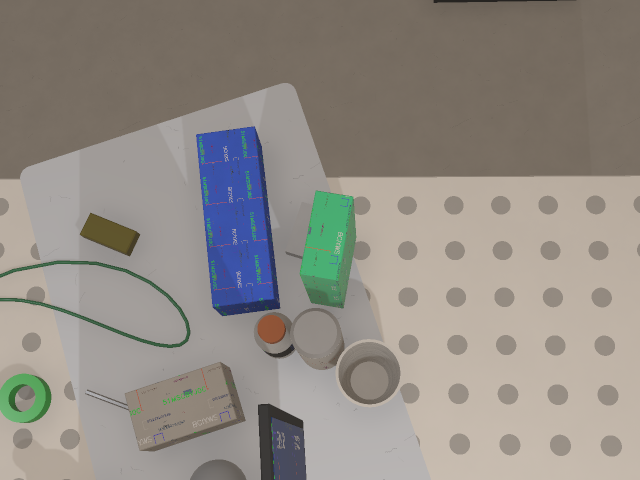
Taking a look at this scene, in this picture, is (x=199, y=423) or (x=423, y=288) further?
(x=423, y=288)

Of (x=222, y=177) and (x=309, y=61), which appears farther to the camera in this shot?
(x=309, y=61)

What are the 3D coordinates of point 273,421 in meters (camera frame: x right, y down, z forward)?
(-0.033, 0.130, 0.625)

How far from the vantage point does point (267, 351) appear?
0.969 metres

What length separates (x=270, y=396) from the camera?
1.022 m

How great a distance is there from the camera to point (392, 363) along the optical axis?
95.7cm

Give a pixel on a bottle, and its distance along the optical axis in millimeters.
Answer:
(274,335), 944 millimeters

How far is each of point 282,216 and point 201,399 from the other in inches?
9.83

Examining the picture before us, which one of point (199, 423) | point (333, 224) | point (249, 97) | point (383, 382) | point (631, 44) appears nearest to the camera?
point (333, 224)

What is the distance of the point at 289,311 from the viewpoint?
41.12 inches

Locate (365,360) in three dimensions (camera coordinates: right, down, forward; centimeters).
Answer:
(5.3, 14.0, 101.4)

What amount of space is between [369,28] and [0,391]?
4.544 ft

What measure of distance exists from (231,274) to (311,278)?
13.6 centimetres

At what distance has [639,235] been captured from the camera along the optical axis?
3.420 ft

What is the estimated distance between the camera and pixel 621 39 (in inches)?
81.59

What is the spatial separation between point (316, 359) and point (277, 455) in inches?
10.88

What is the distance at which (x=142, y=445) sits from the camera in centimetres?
94.7

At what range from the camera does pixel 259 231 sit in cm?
99.9
